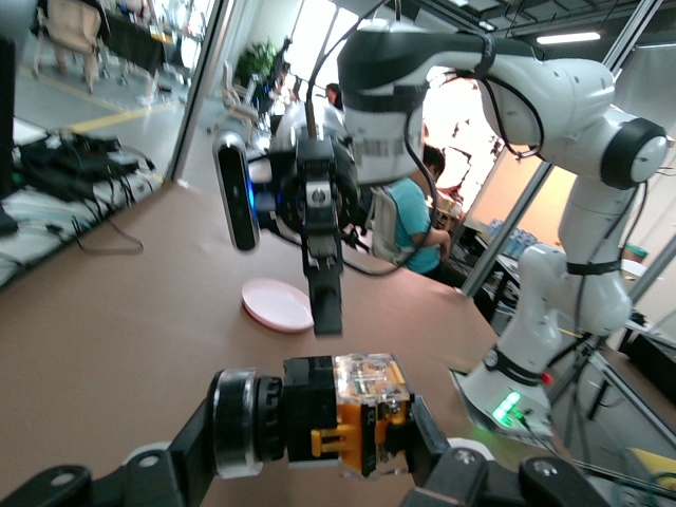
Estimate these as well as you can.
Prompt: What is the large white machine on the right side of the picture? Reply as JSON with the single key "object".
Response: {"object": "robot arm"}

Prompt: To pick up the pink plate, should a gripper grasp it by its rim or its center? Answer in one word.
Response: Rim

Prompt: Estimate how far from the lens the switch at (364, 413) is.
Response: About 0.128 m.

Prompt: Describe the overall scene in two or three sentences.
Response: A white robot arm reaches over a brown tabletop in a workspace, with a pink plate lying on the table. In the foreground, black gripper fingers are around a black and orange device with a clear top. Behind the table are chairs, equipment and a seated person in a teal shirt.

